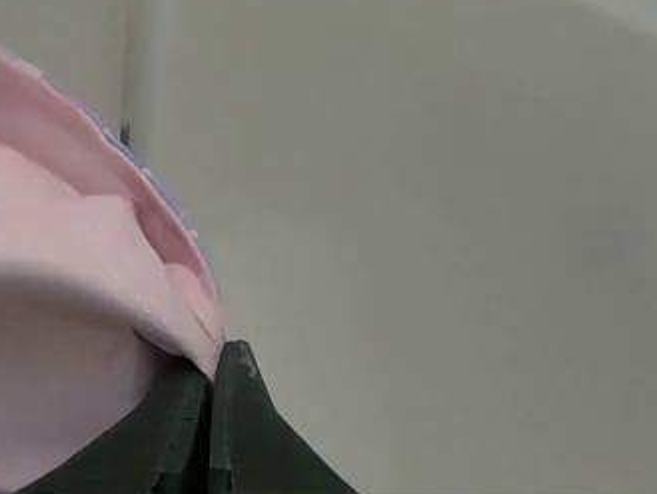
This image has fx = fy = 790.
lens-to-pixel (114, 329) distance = 14.9 cm
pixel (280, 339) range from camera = 88.2 cm
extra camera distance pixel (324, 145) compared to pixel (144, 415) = 64.9 cm
